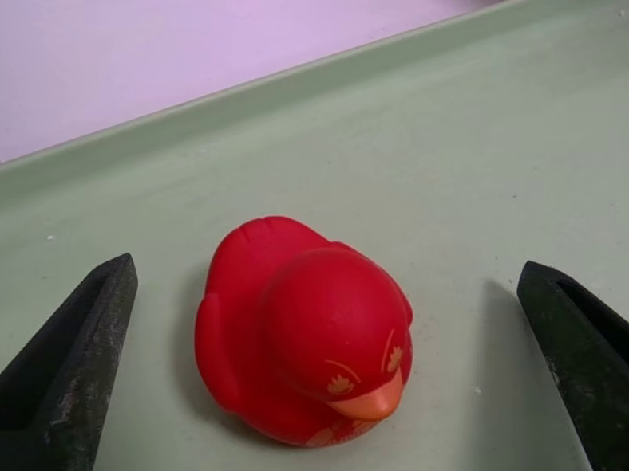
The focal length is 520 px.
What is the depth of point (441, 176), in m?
0.154
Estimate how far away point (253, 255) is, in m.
0.109
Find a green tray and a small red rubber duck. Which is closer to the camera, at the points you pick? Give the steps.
Green tray: pixel (559, 132), depth ~ 16.5 cm
Small red rubber duck: pixel (303, 321), depth ~ 8.3 cm
Depths: 8.3 < 16.5
Closer to the camera: small red rubber duck
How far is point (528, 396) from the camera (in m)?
0.118
